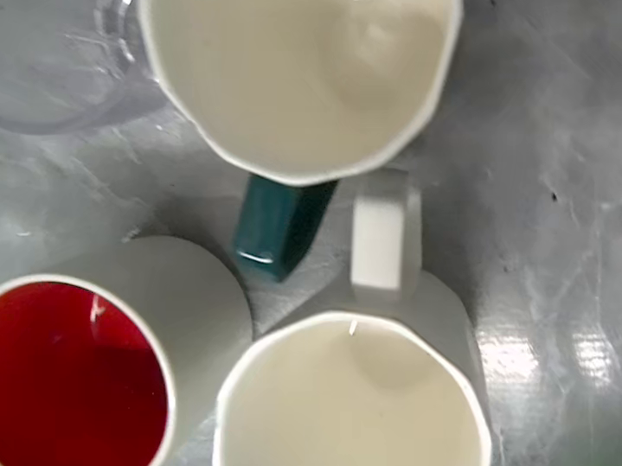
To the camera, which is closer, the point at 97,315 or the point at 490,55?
the point at 490,55

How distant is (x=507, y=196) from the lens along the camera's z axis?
0.25 metres

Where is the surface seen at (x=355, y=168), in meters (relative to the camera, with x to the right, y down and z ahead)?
(0.013, -0.016, 0.153)

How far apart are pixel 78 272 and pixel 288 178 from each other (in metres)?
0.11

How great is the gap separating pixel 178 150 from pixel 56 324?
0.09 metres

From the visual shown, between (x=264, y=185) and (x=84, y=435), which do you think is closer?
(x=264, y=185)

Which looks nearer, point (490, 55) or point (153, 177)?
point (490, 55)

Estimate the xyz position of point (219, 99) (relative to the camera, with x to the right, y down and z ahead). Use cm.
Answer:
(-2.3, -3.4, 17.0)

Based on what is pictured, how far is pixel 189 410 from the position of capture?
23.0cm

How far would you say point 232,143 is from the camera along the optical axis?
16.4 cm

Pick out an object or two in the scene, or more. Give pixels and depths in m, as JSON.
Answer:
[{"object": "cream mug", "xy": [354, 448], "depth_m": 0.207}]

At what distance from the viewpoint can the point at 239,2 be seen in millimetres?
190

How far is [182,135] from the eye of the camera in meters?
0.29

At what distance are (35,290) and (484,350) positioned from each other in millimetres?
186

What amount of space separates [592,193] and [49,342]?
0.802 feet

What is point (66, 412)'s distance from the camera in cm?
27.5

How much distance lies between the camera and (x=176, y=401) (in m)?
0.22

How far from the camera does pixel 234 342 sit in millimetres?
271
